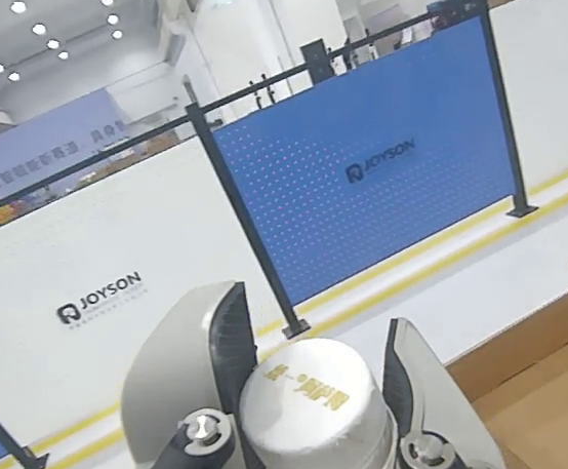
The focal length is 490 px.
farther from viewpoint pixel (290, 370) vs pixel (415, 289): Pixel (415, 289).
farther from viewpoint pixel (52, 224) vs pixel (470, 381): Pixel (52, 224).
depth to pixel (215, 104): 2.33 m.
